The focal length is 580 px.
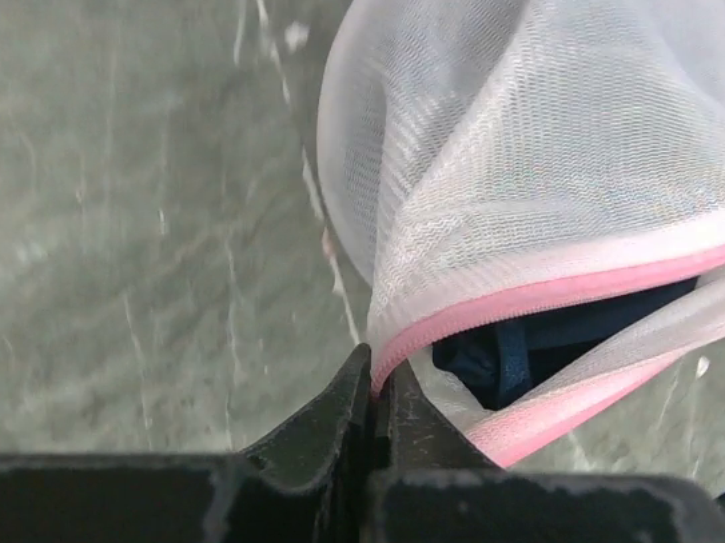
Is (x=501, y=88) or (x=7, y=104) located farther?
(x=7, y=104)

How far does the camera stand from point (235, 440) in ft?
0.627

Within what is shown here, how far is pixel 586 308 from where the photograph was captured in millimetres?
164

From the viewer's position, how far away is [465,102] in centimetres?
14.5

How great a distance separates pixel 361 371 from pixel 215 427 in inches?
3.52

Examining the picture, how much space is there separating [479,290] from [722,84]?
11.3cm

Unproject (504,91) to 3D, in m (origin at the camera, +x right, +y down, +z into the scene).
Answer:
(0.035, -0.044, 0.140)

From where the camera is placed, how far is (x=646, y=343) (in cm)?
16.1

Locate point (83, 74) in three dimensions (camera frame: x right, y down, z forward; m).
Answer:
(-0.079, -0.057, 0.172)

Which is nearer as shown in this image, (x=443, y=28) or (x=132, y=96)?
(x=443, y=28)

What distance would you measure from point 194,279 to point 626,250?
0.127m

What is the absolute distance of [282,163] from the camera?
19.4cm

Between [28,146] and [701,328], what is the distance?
20.4cm

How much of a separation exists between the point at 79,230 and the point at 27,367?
0.042 metres

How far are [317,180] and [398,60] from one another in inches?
2.27

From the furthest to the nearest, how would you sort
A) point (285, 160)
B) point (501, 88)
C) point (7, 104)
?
1. point (285, 160)
2. point (7, 104)
3. point (501, 88)

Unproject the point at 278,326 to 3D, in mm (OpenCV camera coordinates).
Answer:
(-28, 18, 195)

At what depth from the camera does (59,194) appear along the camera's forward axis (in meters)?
0.171

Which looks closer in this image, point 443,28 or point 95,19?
point 443,28

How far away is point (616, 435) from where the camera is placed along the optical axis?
255 mm

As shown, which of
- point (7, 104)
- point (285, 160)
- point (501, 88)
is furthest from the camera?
point (285, 160)

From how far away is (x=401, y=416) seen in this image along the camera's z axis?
9.3cm

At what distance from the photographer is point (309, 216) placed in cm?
19.8
